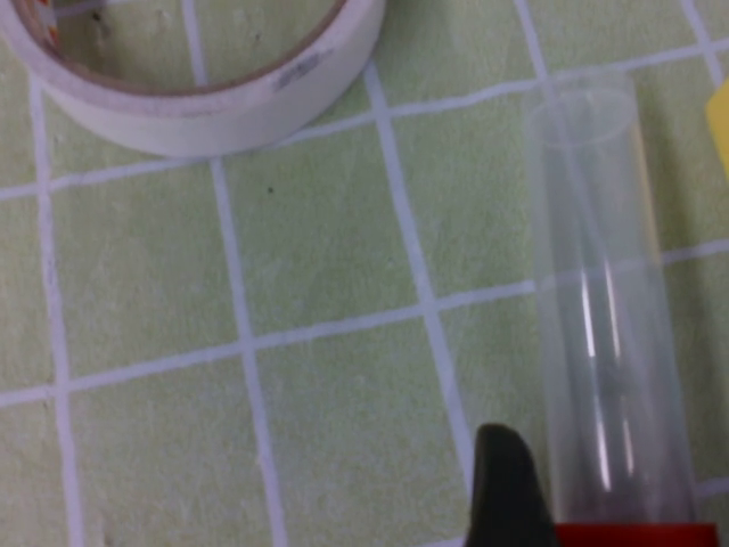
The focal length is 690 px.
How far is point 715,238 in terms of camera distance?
6.09 inches

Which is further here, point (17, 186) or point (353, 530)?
point (17, 186)

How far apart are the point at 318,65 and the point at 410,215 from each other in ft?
0.127

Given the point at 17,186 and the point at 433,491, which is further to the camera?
the point at 17,186

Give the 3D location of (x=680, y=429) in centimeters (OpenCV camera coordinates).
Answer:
(6.1, 2.8, 13.1)

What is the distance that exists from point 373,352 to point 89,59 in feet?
0.329

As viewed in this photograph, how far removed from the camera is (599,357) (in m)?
0.132

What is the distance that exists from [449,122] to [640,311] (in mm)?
62

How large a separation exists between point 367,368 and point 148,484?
51 millimetres

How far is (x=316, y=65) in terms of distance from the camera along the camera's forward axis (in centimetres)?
14.8

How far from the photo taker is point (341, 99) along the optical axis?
0.545ft

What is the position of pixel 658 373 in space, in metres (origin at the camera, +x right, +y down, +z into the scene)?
(0.058, 0.017, 0.132)

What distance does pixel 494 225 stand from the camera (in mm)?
157

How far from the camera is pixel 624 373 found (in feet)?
0.428

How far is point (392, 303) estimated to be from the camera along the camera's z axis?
15.2 centimetres

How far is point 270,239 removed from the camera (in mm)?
157

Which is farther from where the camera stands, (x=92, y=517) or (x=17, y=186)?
(x=17, y=186)

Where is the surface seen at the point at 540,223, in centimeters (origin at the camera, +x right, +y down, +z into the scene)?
(4.1, -1.3, 15.4)

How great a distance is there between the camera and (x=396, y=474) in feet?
0.466

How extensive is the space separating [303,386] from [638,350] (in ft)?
0.221

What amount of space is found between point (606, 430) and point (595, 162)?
0.191 ft
